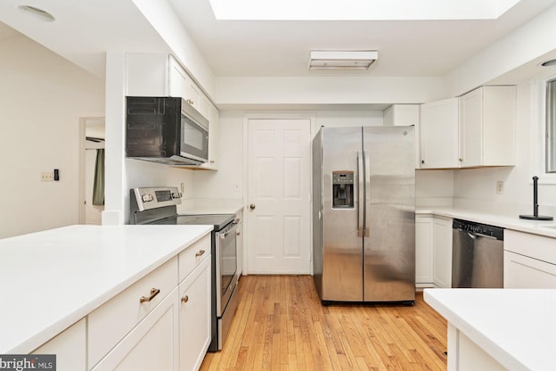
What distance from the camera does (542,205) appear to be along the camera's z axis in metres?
2.24

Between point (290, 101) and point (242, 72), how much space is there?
62 centimetres

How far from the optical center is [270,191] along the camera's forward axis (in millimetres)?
3540

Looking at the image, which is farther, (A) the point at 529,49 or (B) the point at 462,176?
(B) the point at 462,176

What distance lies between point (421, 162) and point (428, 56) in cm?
112

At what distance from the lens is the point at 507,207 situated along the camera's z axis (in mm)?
2537

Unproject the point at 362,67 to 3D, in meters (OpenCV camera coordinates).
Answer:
(0.84, -1.18, 2.70)

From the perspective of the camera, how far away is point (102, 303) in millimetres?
709

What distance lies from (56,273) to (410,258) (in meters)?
2.70

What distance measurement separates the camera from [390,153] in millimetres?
2604

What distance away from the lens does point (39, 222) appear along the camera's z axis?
293cm

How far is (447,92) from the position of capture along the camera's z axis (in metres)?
3.06

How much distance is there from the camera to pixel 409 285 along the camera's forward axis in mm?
2639

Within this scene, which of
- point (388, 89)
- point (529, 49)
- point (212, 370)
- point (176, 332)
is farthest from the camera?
point (388, 89)

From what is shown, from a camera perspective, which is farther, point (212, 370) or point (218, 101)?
point (218, 101)

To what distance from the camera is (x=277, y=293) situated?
9.62 ft

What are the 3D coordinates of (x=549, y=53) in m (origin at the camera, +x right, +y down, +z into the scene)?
(1.93, -0.94, 1.91)

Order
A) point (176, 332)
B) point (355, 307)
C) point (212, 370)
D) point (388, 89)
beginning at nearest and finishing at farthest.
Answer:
1. point (176, 332)
2. point (212, 370)
3. point (355, 307)
4. point (388, 89)

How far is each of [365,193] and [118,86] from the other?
7.27ft

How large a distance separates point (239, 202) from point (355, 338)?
2.03 meters

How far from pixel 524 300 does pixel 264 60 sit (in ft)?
8.79

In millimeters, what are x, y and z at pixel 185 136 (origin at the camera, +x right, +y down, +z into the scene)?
(-635, -342, 1871)

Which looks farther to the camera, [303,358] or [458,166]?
[458,166]
